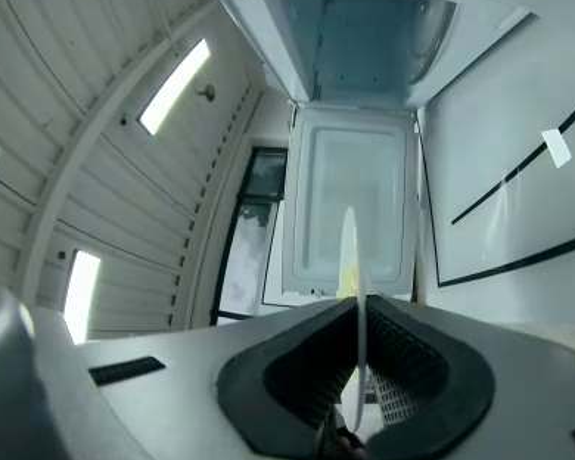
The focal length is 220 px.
From where the picture was taken, the spot at pixel (221, 283) is about 3.14 meters away.
Between the spot at pixel (210, 193) and the spot at pixel (261, 276), the one closer to the camera is the spot at pixel (261, 276).
Of the spot at pixel (320, 112) and the spot at pixel (192, 124), the one farther from the camera is the spot at pixel (192, 124).
In camera coordinates, the spot at pixel (241, 267) has a depth of 3.15 meters.
Relative to the camera, the spot at pixel (366, 18) sits at a depth of 0.31 meters.
